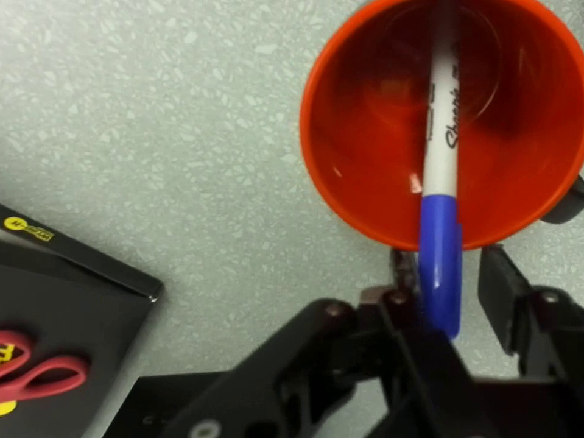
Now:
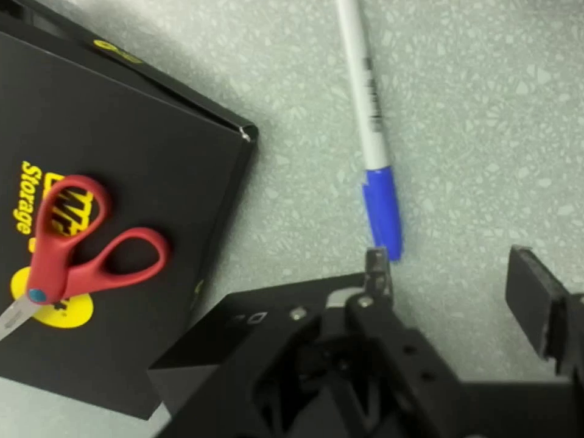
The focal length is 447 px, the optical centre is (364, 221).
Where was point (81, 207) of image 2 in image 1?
[4, 347]
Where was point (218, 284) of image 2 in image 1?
[129, 371]
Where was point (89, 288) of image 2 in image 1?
[16, 398]
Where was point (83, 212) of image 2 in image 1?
[5, 350]
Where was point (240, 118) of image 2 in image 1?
[146, 282]
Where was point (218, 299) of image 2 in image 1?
[130, 380]
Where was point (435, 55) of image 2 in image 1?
[301, 259]
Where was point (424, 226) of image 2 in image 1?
hidden
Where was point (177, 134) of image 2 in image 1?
[94, 301]
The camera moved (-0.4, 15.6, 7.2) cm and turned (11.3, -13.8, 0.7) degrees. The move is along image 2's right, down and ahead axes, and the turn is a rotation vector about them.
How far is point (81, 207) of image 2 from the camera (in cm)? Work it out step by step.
Match in image 1: (4, 347)
Lens distortion: small
Corrected for the turn = (4, 347) rotated by (-11.3, 13.8, -0.7) degrees = (139, 426)
Shift in y = 426 - 207 = 219 px
Pixels from centre = 426 - 221 = 205 px
Depth = (focal length · move down - pixels from centre · move ahead) / shift = (447 · 15.6 - 205 · 7.2) / 219 = (6973.2 - 1476) / 219 = 5497.2 / 219 = 25.1 cm
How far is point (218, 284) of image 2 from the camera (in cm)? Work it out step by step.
Match in image 1: (129, 371)
Lens distortion: small
Corrected for the turn = (129, 371) rotated by (-11.3, 13.8, -0.7) degrees = (242, 460)
Shift in y = 460 - 284 = 176 px
Pixels from centre = 460 - 221 = 239 px
Depth = (focal length · move down - pixels from centre · move ahead) / shift = (447 · 15.6 - 239 · 7.2) / 176 = (6973.2 - 1720.8) / 176 = 5252.4 / 176 = 29.8 cm
